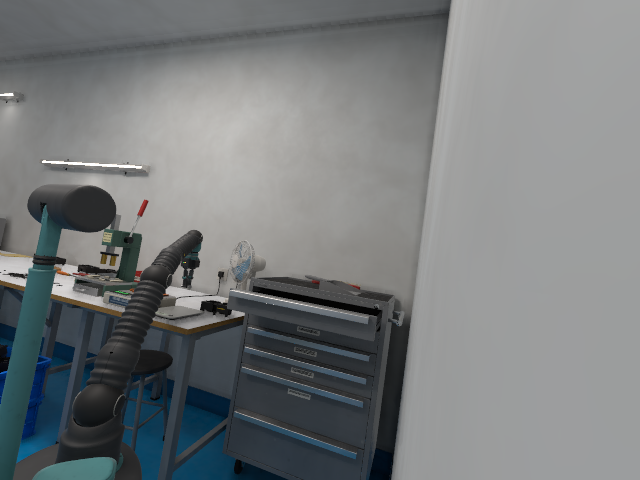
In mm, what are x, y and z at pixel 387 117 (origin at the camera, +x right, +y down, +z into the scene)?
(419, -760, 1856)

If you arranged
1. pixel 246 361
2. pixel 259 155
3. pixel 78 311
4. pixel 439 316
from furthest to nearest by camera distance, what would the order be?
1. pixel 78 311
2. pixel 259 155
3. pixel 246 361
4. pixel 439 316

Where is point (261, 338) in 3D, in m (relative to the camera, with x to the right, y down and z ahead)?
(-0.281, 0.473, 1.437)

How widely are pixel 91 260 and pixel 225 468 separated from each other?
1.972m

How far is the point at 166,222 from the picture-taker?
228.2 cm

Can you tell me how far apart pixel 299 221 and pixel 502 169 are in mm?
1903

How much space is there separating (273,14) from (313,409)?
239.8 cm

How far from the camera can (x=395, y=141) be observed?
1.825 m

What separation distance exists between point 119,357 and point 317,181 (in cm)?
140.8

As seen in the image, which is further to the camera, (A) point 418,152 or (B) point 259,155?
(B) point 259,155

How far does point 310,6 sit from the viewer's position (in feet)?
6.286

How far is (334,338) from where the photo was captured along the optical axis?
1.332m

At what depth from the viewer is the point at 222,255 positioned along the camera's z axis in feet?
6.898

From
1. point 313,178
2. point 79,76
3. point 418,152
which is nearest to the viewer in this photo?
point 418,152

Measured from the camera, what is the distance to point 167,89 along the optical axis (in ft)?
7.965

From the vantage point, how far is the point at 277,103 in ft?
6.903

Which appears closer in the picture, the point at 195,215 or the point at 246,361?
the point at 246,361

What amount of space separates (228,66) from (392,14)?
47.92 inches

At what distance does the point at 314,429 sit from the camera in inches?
51.77

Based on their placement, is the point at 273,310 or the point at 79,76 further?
the point at 79,76

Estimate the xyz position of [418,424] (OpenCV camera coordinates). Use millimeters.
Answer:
(67, 126, 204)

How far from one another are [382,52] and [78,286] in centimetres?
221.5

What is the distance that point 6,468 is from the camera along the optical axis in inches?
27.07
